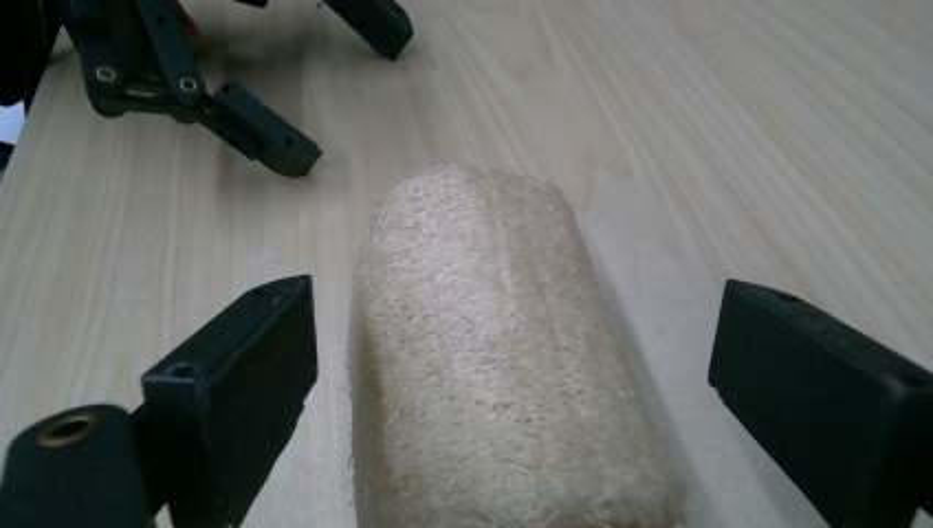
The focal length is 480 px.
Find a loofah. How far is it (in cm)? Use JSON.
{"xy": [507, 438], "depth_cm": 7.8}
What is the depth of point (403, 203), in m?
0.11
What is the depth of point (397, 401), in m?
0.09
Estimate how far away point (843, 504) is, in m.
0.07
